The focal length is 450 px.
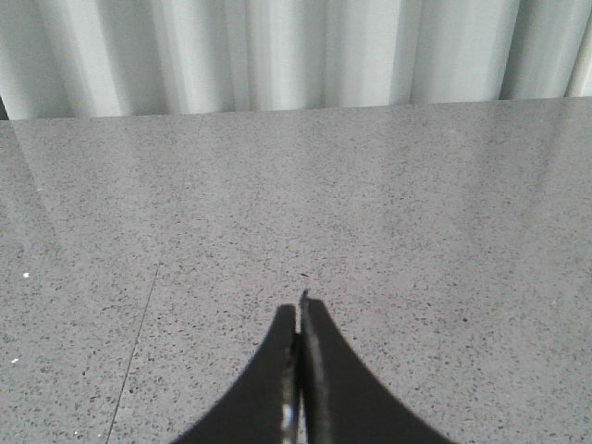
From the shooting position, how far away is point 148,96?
0.679 meters

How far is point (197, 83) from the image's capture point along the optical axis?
655 millimetres

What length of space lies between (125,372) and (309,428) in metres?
0.249

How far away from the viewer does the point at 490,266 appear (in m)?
0.382

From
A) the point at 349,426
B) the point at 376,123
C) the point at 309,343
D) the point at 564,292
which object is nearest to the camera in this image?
the point at 349,426

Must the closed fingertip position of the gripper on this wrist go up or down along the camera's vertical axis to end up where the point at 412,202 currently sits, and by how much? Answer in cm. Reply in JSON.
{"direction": "up", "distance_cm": 4.1}

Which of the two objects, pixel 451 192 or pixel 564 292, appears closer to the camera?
pixel 564 292

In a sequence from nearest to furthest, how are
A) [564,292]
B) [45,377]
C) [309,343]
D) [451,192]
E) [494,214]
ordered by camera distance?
[309,343], [45,377], [564,292], [494,214], [451,192]

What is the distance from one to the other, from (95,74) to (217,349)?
0.484 metres

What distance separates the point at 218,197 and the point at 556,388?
13.17 inches

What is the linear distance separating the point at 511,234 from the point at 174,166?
1.204ft

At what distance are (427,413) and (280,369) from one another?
0.758 feet

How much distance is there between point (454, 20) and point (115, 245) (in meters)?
0.534

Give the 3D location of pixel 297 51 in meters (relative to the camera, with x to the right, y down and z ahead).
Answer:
(0.006, -0.222, 0.635)

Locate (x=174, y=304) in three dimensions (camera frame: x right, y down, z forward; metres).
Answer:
(-0.092, 0.072, 0.353)

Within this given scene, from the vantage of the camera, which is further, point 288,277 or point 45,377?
point 288,277

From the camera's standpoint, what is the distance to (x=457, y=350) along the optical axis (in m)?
0.314

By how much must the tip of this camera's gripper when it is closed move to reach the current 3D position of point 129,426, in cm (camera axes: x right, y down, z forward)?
(-10.0, 9.6, 15.7)

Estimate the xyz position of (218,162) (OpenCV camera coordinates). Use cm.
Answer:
(-8.9, -5.8, 54.3)

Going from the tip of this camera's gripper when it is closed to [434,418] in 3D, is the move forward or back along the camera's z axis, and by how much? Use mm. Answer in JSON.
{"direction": "forward", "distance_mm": 157}

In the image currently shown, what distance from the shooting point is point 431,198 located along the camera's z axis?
47.0 cm

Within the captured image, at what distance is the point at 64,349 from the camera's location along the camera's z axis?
0.321 meters

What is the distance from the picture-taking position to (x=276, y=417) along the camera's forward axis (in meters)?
0.067

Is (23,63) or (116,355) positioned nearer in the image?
(116,355)

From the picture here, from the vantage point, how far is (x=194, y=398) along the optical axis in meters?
0.288

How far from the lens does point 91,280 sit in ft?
1.239

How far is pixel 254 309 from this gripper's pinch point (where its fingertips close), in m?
0.237
